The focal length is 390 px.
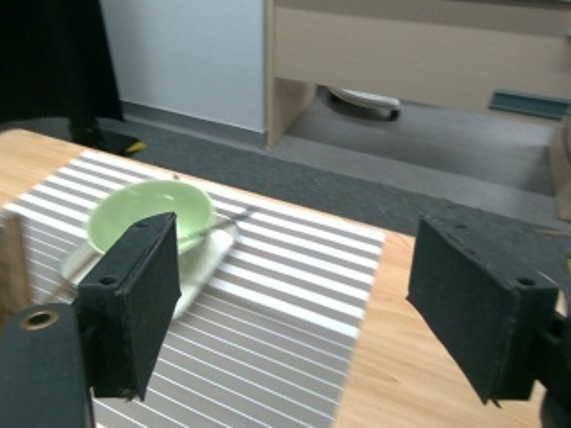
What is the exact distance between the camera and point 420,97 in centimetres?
134.9

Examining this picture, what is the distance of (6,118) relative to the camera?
155.7cm

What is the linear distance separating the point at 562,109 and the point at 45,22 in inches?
67.61

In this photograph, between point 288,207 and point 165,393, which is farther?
point 288,207

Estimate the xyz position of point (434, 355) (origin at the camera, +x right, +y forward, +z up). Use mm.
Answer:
(128, 341, -123)

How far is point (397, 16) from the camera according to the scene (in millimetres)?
1220

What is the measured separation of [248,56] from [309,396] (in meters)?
1.424

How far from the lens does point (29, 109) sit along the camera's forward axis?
162.0 cm

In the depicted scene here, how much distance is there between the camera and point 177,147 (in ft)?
5.560

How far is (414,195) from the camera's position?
1.481 m

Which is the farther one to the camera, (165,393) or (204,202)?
(204,202)

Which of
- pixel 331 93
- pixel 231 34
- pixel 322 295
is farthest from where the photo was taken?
pixel 331 93

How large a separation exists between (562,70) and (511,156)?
2.032 feet

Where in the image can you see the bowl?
(143, 214)

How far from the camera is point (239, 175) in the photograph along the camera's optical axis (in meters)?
1.540

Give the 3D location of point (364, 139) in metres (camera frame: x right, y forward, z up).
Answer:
(0.358, 1.786, 0.336)

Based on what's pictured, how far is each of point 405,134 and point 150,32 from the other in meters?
1.221

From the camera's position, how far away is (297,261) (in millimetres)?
418
